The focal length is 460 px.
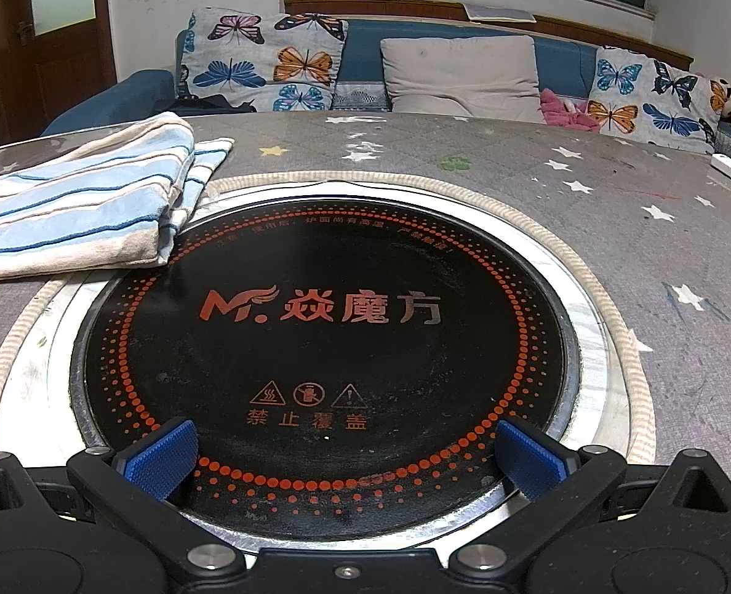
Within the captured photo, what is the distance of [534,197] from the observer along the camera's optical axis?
0.312m

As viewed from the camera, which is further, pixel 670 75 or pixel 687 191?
pixel 670 75

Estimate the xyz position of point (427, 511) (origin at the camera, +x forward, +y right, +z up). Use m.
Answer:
(0.130, 0.019, -0.065)

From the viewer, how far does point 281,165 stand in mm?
342

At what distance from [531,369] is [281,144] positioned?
11.64 inches

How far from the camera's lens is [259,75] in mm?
1488

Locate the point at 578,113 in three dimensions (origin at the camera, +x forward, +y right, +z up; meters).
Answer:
(1.555, 0.830, 0.715)

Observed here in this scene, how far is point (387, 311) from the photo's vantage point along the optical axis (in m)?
0.210

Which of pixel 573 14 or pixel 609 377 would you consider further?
pixel 573 14

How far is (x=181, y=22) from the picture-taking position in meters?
1.608

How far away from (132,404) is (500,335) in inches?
6.16

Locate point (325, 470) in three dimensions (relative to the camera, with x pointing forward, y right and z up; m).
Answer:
(0.142, -0.013, -0.056)

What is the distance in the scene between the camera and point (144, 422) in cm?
15.4

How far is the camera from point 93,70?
1854 mm

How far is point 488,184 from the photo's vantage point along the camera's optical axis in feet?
1.068

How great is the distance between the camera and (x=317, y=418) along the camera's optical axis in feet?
0.527

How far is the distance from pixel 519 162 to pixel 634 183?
0.113m

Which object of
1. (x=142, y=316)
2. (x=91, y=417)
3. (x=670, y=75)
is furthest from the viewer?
(x=670, y=75)

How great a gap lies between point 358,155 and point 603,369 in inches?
10.22

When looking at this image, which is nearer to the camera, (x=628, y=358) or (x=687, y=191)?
(x=628, y=358)

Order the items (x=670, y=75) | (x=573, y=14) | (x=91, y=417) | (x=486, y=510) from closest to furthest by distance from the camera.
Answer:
1. (x=486, y=510)
2. (x=91, y=417)
3. (x=670, y=75)
4. (x=573, y=14)

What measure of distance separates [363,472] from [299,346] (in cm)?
6.6

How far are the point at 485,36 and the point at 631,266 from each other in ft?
5.523
